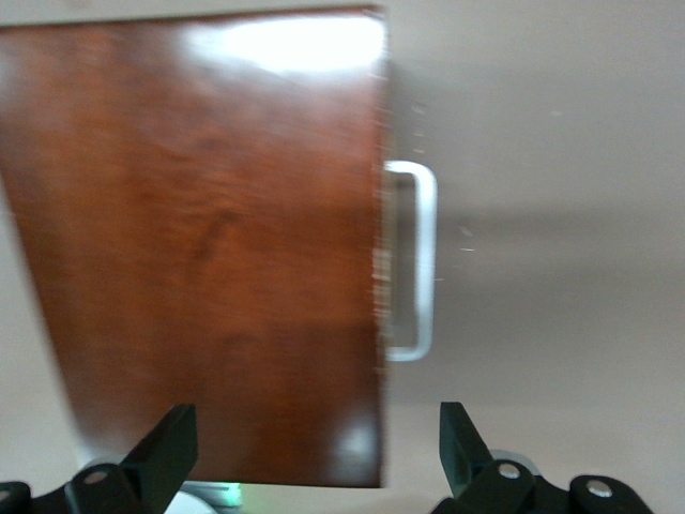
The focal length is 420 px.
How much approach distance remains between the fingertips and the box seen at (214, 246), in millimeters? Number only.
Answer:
118
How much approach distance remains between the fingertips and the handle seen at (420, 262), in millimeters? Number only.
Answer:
325
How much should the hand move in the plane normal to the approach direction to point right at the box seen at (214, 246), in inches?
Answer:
left 3.0, then up 2.4
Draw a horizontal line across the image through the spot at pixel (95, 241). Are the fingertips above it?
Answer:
no
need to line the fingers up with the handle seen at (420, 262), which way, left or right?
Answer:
right
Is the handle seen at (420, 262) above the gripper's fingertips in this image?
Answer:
yes
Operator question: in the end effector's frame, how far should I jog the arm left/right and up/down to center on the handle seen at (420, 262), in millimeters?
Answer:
right 96, then up 33
